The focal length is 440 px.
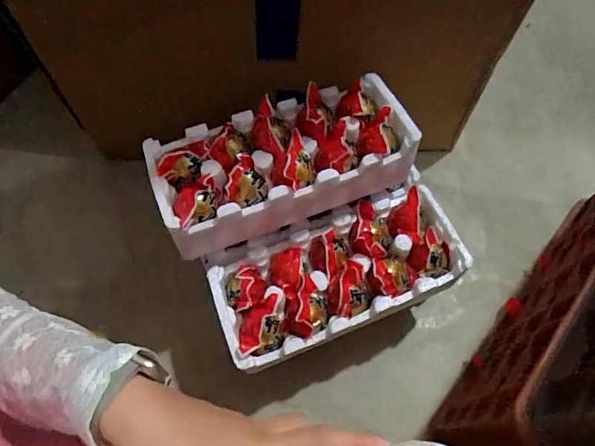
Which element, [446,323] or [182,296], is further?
[182,296]

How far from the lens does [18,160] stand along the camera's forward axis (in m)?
0.736

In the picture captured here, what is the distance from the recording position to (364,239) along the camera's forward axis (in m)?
0.511

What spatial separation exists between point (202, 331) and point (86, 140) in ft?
1.407

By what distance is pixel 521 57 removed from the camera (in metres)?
0.885

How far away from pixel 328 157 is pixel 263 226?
4.07 inches

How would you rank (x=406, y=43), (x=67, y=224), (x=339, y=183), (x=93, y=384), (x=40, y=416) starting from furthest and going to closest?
(x=67, y=224), (x=406, y=43), (x=339, y=183), (x=40, y=416), (x=93, y=384)

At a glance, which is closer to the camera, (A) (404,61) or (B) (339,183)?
(B) (339,183)

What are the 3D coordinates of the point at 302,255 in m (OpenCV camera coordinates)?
(0.006, 0.039, 0.527)

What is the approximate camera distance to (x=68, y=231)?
28.52 inches

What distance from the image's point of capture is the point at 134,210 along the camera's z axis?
0.725 metres

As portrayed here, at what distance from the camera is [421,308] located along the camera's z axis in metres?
0.635

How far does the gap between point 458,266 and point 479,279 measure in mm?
186

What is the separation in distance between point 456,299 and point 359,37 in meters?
0.399

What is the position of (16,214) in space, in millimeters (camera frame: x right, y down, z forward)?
(-465, -14, 724)

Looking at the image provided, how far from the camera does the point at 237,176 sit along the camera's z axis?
449 mm

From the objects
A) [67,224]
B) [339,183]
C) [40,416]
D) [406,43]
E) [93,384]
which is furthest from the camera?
[67,224]

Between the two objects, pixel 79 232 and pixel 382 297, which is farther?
pixel 79 232

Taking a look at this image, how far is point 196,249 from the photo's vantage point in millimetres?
457

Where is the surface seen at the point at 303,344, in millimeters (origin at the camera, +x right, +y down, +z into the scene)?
(6, 129, 465)

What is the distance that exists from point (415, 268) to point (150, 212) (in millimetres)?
439

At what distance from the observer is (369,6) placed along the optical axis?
1.759 ft

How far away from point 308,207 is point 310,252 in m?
0.072
